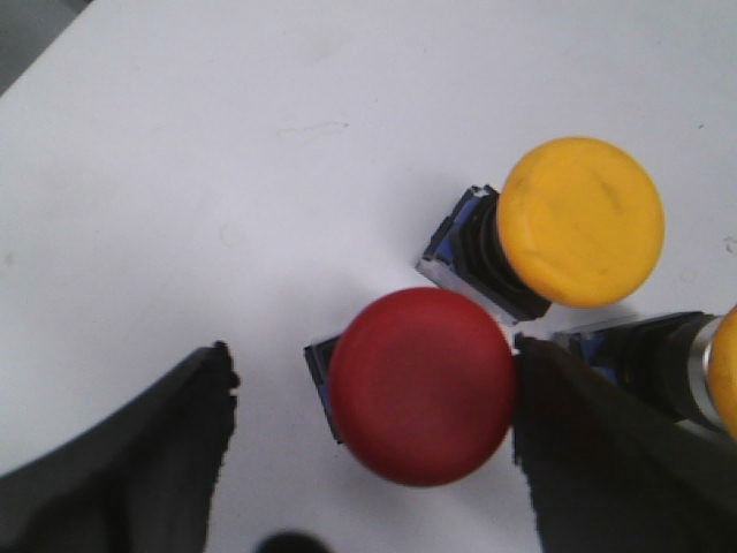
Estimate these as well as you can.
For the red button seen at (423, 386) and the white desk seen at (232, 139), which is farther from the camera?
The white desk.
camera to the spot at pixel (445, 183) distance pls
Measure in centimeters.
19.9 cm.
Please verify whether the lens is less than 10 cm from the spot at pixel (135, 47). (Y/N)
N.
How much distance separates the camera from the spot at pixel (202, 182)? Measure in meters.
0.184 m.
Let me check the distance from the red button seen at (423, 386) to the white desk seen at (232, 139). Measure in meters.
0.115 m.
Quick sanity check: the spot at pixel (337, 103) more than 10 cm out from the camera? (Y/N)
Y.
